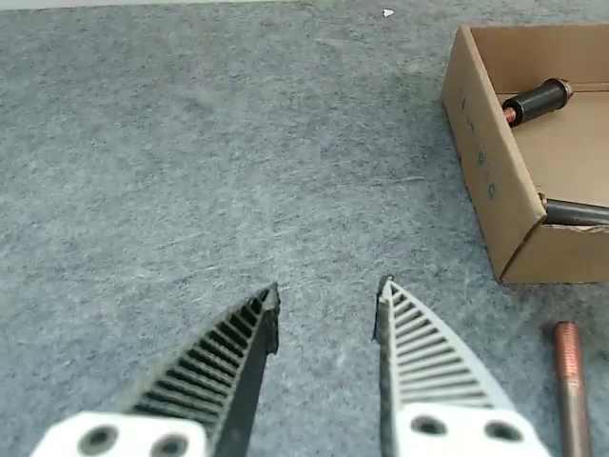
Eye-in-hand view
1. how far away is the box at (481, 153) from the camera in this shot
Use centimeters. Roughly is fine. Answer in a sentence.
The scene depth at the box at (481, 153) is 23 centimetres.
2. how far away is the bolt at (570, 382) from the camera in this shot
Use centimeters. Roughly is fine. Answer in a sentence.
The scene depth at the bolt at (570, 382) is 17 centimetres.
3. how far away is the point at (39, 340) from the camera in this shot
Use centimeters. Roughly is fine. Answer in a sentence.
The scene depth at the point at (39, 340) is 21 centimetres.
4. how far away is the point at (250, 39) from the camera in this shot
Use centimeters. Roughly is fine. Answer in a sentence.
The scene depth at the point at (250, 39) is 37 centimetres.
5. how far away is the point at (57, 31) from the camera in this shot
Use centimeters. Roughly is fine. Answer in a sentence.
The scene depth at the point at (57, 31) is 39 centimetres.
6. how far away is the point at (125, 34) from the camera in this shot
Use centimeters. Roughly is fine. Answer in a sentence.
The scene depth at the point at (125, 34) is 38 centimetres.
